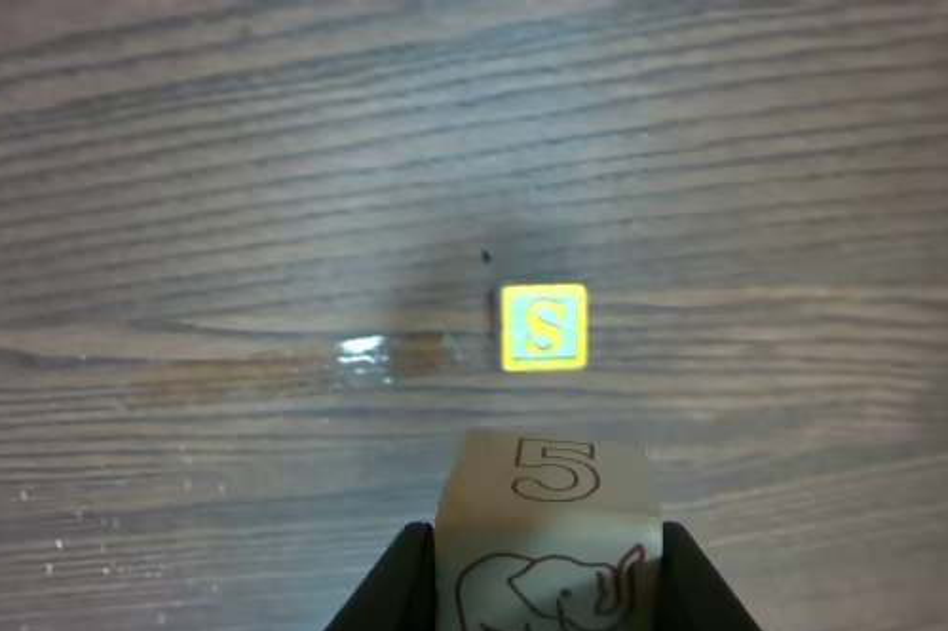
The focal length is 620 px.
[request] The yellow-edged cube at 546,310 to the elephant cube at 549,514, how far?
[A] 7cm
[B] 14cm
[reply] [B]
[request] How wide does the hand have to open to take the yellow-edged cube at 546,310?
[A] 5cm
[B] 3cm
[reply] [B]
